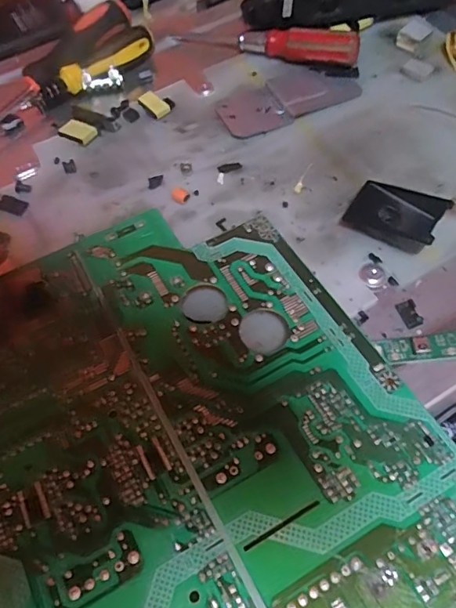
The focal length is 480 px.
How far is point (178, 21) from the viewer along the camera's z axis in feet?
1.19

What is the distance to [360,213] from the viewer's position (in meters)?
0.27

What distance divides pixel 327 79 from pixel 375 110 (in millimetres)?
38

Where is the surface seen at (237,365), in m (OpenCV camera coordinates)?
(0.004, 0.029, 0.226)

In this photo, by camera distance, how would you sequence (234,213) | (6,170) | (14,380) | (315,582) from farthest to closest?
(6,170), (234,213), (14,380), (315,582)

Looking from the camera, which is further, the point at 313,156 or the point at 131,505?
the point at 313,156

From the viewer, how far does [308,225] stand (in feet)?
0.92

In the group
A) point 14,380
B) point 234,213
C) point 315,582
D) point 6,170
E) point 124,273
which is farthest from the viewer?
point 6,170

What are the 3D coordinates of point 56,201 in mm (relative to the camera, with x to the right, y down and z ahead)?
(-108, -64, 303)

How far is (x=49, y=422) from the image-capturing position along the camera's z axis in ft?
0.71

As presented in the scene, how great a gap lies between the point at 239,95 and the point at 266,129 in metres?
0.04

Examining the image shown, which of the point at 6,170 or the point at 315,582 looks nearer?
the point at 315,582

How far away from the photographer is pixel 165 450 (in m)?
0.21

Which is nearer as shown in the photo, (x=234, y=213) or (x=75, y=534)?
(x=75, y=534)

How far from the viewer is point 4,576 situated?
18.6cm

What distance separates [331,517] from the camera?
190mm

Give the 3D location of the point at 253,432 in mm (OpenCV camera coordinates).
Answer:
(11, 56, 210)

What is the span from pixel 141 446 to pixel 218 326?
6.6 cm

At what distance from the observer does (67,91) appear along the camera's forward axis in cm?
32.9

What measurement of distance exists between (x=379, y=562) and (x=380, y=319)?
0.373 ft

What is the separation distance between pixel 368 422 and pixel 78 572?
131mm

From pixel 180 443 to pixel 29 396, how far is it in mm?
75

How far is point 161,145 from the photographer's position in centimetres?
31.6
